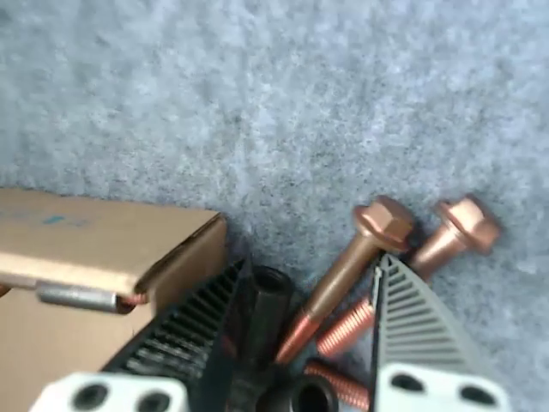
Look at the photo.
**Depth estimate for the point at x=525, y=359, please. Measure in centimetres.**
13.1 centimetres.

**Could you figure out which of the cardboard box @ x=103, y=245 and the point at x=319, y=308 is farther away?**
The point at x=319, y=308 is the farther one.

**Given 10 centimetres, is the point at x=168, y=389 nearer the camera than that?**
yes

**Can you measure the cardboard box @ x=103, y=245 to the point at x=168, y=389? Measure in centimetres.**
It comes to 4.8 centimetres.

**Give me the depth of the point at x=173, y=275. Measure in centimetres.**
Around 10.3 centimetres.

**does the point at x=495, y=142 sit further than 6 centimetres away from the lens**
yes

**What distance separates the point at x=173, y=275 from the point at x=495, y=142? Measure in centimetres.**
My estimate is 9.7 centimetres.

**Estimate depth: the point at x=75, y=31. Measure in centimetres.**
Roughly 12.8 centimetres from the viewpoint.

